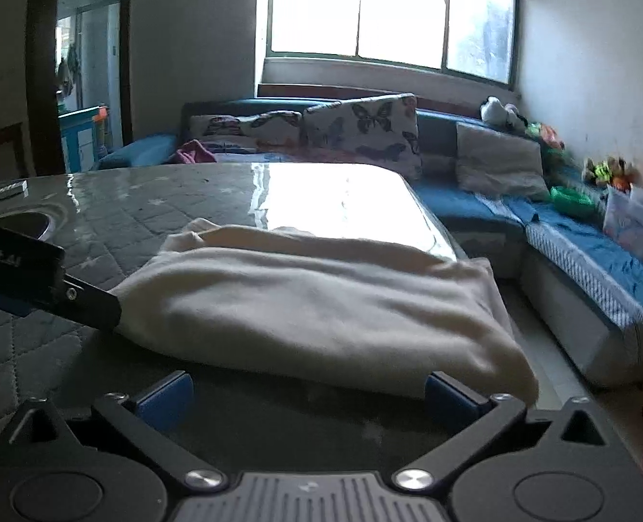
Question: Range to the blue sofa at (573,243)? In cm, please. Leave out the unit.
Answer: 123.0

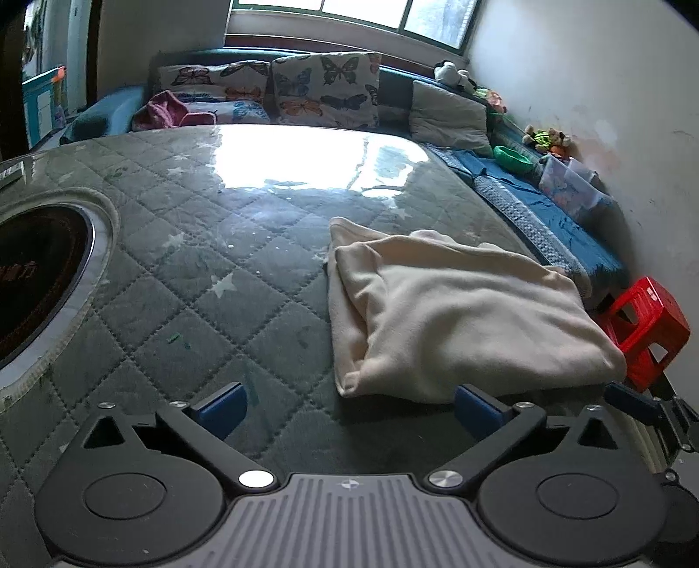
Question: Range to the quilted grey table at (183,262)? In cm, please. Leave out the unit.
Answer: 22.7

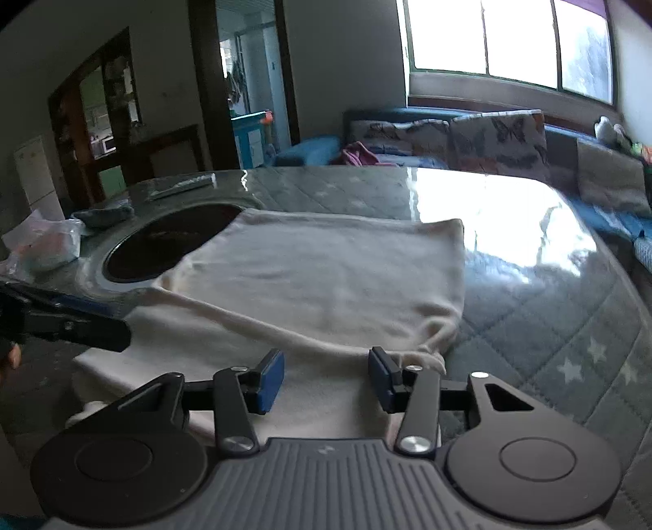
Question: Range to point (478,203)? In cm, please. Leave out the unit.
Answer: 39.1

